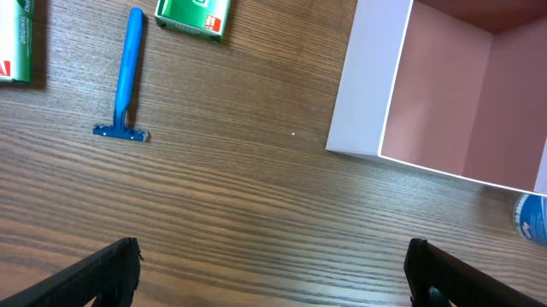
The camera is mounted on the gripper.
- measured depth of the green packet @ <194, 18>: 23.2 cm.
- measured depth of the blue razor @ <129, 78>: 23.5 cm.
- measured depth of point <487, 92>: 33.2 cm.
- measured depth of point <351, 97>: 26.4 cm.
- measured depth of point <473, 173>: 32.8 cm.
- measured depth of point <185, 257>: 26.8 cm.
